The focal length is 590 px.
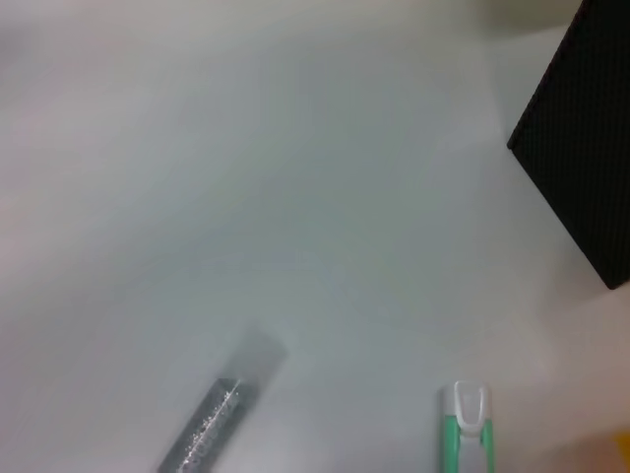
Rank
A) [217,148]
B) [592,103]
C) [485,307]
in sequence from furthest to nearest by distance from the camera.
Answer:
[217,148]
[485,307]
[592,103]

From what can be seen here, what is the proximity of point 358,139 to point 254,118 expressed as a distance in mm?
45

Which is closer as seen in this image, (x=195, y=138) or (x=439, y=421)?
(x=439, y=421)

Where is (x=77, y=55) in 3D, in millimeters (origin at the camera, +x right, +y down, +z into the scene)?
(-108, -80, 265)

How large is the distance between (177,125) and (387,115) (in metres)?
0.09

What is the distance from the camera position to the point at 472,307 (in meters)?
0.22

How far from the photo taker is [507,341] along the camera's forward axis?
0.21 metres

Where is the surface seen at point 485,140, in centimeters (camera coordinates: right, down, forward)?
(6.8, -4.0, 24.8)

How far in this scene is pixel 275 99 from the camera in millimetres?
257

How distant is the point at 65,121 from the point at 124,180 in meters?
0.04

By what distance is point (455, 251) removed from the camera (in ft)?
0.74

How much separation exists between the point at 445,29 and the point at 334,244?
0.391ft

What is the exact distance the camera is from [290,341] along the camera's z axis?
0.698 ft

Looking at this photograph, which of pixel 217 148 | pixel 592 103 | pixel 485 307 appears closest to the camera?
pixel 592 103

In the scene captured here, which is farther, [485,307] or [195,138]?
[195,138]

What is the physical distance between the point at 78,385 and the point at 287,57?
159 mm

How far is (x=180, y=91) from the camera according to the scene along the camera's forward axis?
25.8 centimetres

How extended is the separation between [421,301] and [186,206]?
0.10 metres

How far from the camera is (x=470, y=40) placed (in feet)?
0.89

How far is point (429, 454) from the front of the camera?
0.647ft

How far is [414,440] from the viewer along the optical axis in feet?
0.65

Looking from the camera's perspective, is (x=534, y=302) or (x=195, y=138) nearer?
(x=534, y=302)

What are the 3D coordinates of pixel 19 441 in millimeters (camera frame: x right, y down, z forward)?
(-100, 67, 199)
